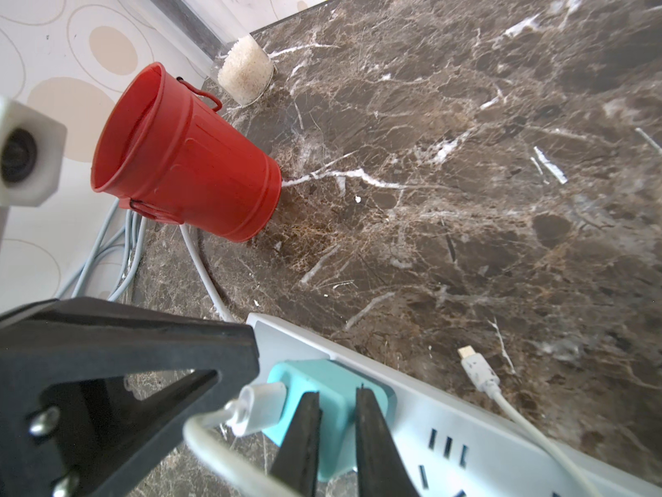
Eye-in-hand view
<question>If a reach ended at the teal charger instead of the white power strip, which way must the arm go to fix it, right or left?</question>
<answer>right</answer>
<question>To make the white power strip bump the teal charger by a sideways shove, should the shove go leftward or rightward, as the camera sees it?</question>
<answer>leftward</answer>
